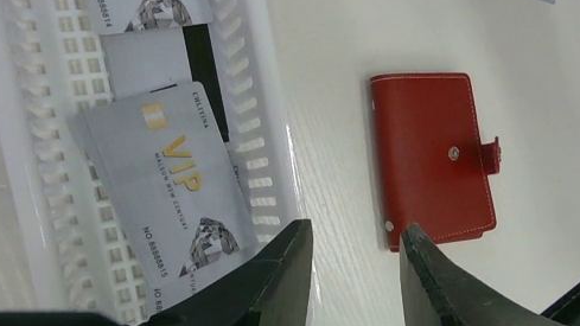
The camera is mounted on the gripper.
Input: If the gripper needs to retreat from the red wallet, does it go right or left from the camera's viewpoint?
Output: left
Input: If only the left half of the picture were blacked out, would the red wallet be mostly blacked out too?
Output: no
